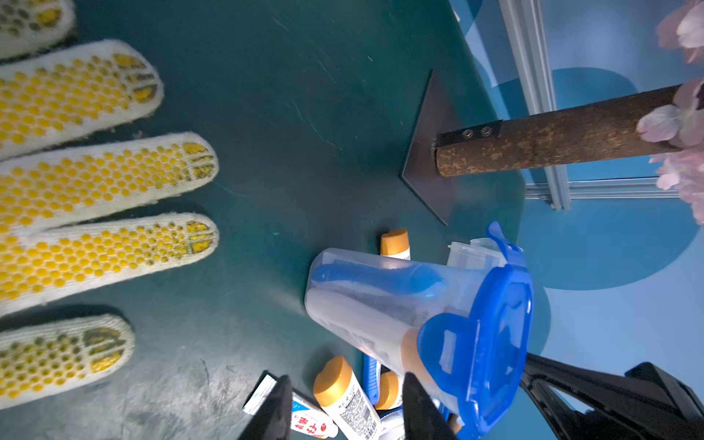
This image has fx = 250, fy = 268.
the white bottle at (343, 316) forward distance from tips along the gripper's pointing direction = 2.8 inches
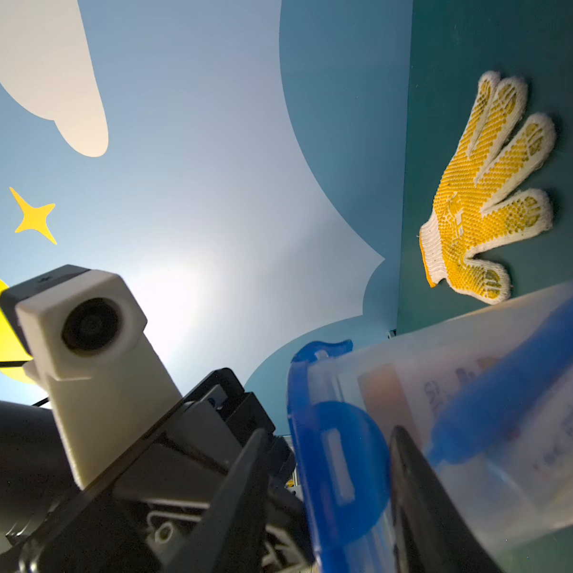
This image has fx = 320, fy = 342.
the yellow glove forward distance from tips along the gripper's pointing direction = 8.0 inches
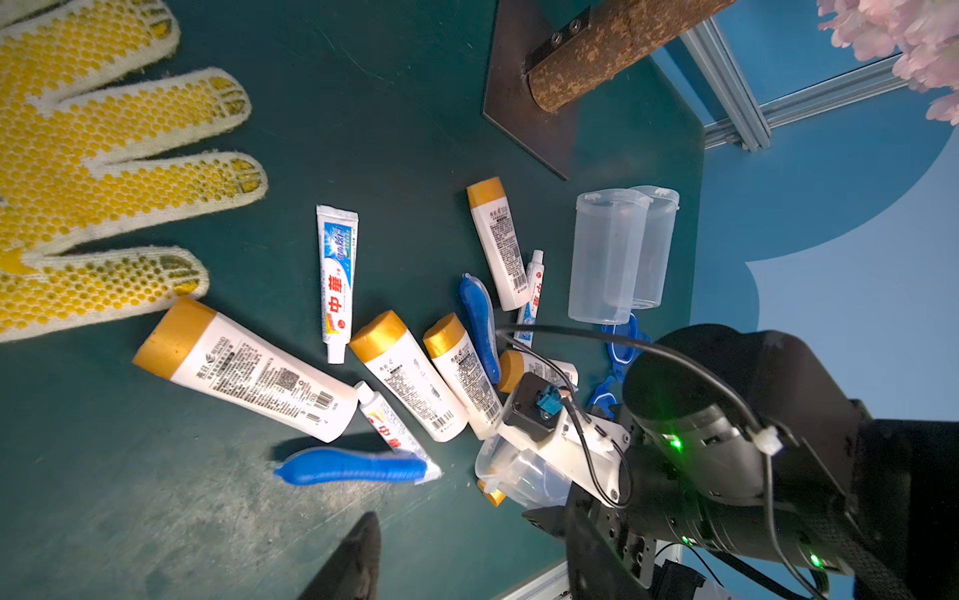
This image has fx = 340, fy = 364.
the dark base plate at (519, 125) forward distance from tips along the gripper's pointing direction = 13.5 inches
